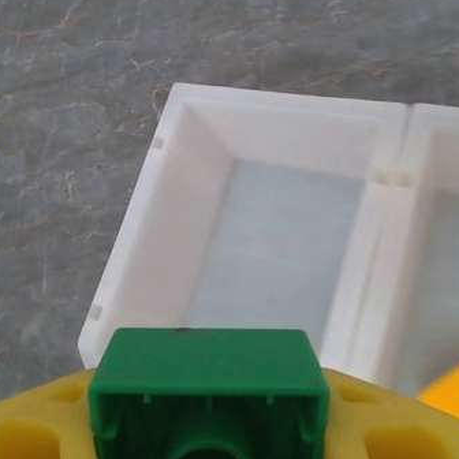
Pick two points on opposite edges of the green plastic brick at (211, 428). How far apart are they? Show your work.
True span ≈ 2.9 cm
Edges: (92, 428), (325, 428)
Span in the image = 325 - 92 = 233 px
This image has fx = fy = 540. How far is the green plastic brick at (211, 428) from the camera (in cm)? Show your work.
Distance = focal length * true span / span in the image = 540 * 2.9 / 233 = 6.7 cm
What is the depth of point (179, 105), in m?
0.275
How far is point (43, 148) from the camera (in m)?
0.414
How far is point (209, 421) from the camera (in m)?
0.068
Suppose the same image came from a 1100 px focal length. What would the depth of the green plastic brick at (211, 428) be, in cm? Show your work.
Distance = focal length * true span / span in the image = 1100 * 2.9 / 233 = 13.7 cm
